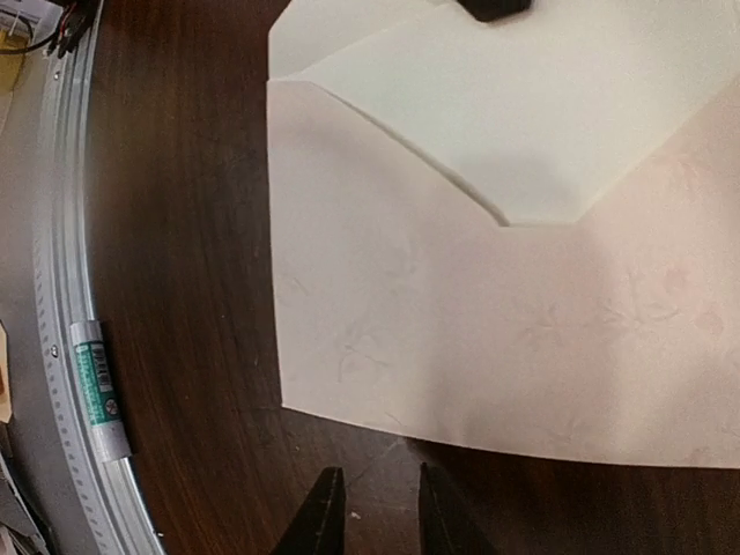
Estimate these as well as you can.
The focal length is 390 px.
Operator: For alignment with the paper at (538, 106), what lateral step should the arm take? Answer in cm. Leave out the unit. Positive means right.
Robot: +4.3
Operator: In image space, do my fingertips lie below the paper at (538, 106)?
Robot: yes
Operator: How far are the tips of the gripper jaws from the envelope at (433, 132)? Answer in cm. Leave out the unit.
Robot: 9.9
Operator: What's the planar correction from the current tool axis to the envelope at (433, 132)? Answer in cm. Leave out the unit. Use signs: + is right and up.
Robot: [+1.5, +8.1]
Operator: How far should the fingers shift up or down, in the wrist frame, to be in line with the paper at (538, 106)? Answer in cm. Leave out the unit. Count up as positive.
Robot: +9.1
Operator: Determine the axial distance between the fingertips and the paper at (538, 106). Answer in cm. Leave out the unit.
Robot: 4.4
